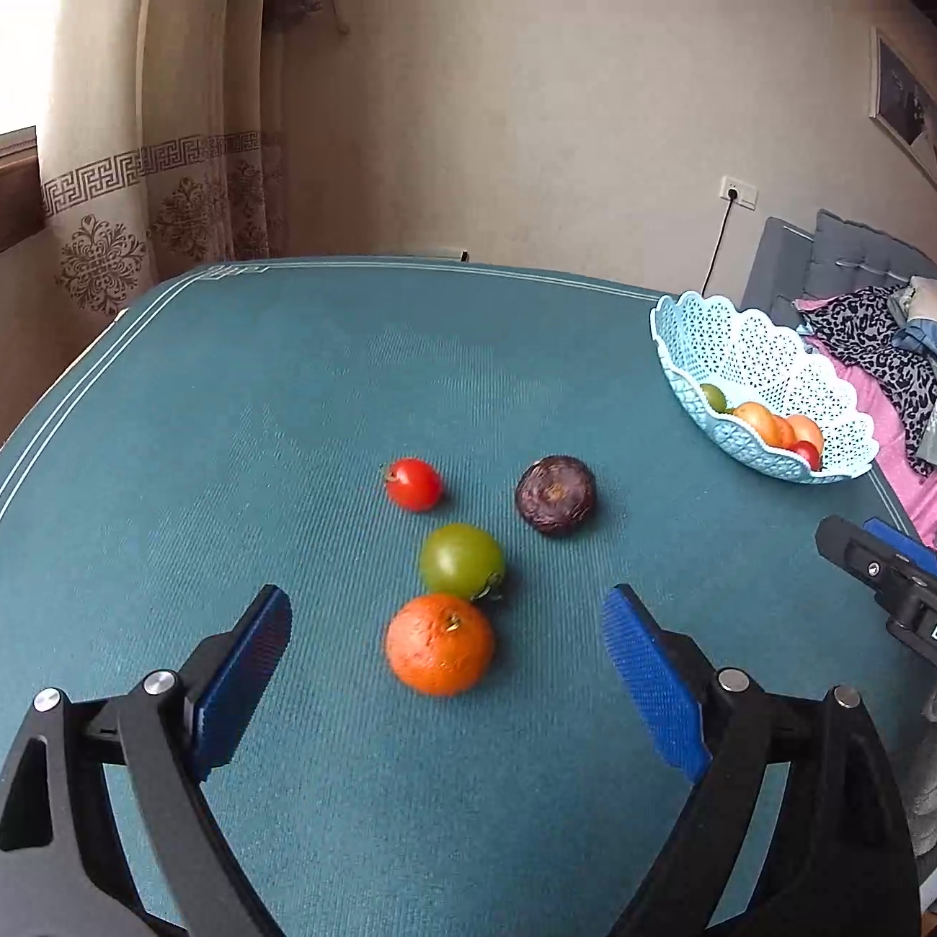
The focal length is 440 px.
Query: If the photo were cut along a vertical line running between the dark purple fruit at (557, 486) and the red tomato at (413, 483), which piece would hold the red tomato at (413, 483), the right or left one?
Result: left
Query: With a gradient filter shading the upper part of the frame, which of the large smooth orange oval fruit at (437, 642) or the dark purple fruit at (557, 486) receives heavier shading?
Result: the dark purple fruit
